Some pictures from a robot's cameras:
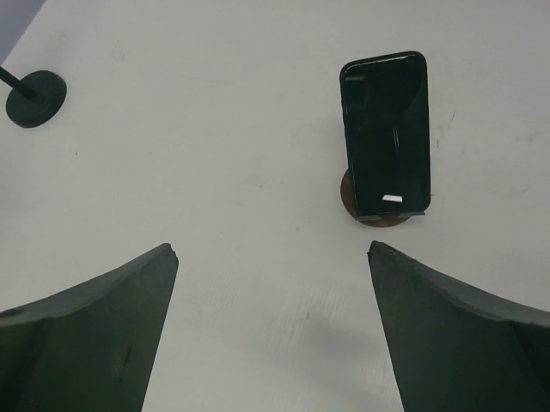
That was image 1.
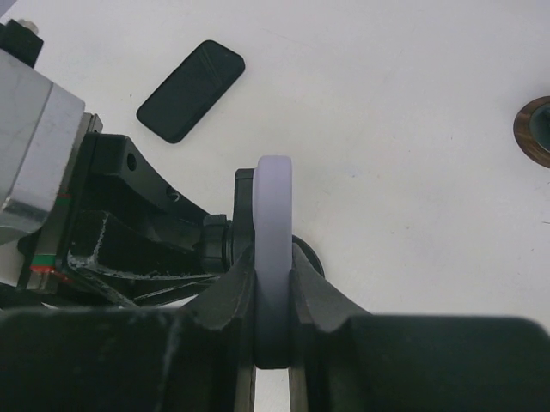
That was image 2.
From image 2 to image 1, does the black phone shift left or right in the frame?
right
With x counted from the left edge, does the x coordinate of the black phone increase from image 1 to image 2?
no
